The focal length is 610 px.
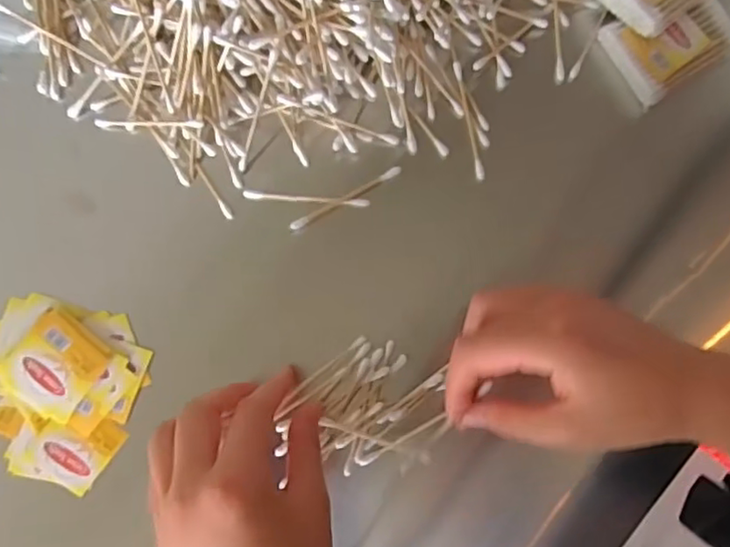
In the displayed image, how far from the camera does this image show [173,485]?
29.6cm

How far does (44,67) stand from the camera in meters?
0.397

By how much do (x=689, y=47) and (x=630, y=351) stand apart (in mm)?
223

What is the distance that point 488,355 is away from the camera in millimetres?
264

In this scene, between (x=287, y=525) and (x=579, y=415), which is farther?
(x=287, y=525)

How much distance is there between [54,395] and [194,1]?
0.227 meters

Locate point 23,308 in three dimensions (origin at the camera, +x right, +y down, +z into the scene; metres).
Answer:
(-0.184, 0.022, 0.380)

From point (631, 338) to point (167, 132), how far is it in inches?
11.17

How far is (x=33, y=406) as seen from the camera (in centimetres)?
37.1

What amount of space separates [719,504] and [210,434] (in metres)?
0.252

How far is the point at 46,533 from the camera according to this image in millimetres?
412

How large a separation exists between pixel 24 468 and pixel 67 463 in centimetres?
2.4

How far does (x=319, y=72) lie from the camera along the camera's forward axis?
1.190 ft

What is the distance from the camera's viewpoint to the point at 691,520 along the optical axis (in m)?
0.268

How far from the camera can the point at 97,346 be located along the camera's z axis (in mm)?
372

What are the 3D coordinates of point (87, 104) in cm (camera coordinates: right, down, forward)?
(-15.3, -9.4, 39.5)

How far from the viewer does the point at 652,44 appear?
0.358m

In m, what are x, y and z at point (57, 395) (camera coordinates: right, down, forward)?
(-0.165, 0.071, 0.370)

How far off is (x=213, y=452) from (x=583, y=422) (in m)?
0.175

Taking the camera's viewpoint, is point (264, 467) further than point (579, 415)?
Yes
